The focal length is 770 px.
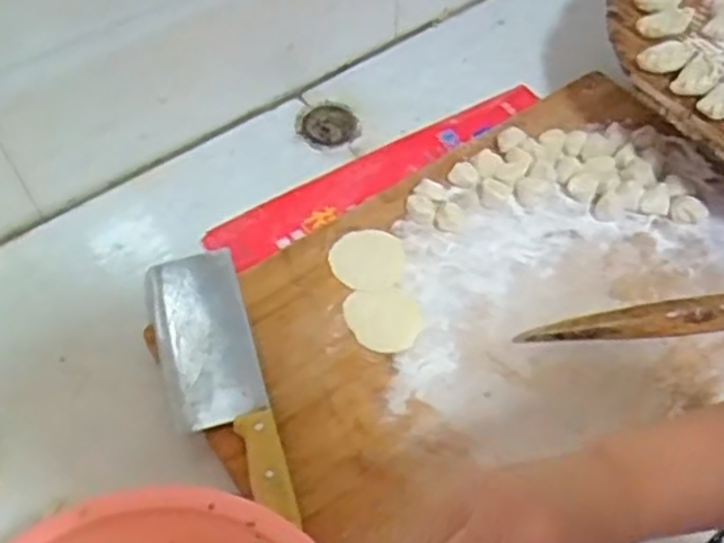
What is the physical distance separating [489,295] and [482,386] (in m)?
0.093

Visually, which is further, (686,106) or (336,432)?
(686,106)

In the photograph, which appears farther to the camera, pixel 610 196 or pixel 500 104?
pixel 500 104

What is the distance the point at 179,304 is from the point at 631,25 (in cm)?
51.7

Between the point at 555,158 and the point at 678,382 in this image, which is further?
the point at 555,158

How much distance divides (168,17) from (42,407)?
0.381m

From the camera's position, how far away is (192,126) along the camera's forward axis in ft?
2.775

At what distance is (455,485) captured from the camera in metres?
0.609

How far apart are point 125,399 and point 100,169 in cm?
25.8

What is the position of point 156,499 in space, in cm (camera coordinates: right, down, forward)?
(-14.1, 15.6, 52.5)

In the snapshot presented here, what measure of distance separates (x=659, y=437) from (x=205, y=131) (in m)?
0.631

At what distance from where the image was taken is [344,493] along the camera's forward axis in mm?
601

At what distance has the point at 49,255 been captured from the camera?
2.535ft

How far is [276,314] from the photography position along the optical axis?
0.688 meters

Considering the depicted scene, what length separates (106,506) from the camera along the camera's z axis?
52.2 cm

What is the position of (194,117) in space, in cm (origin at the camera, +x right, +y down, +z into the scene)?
(-18.3, -16.9, 84.0)

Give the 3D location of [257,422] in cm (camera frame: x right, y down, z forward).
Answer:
(-8.4, 12.2, 61.9)

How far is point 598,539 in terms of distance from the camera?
33.2cm

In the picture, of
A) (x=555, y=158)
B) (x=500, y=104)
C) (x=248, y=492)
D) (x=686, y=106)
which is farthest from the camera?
(x=500, y=104)

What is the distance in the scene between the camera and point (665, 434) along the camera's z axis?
0.364 metres

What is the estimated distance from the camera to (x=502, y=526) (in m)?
0.318

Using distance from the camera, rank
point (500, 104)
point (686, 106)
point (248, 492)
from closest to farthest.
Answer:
point (248, 492) → point (686, 106) → point (500, 104)

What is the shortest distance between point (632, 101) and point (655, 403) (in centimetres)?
35.7
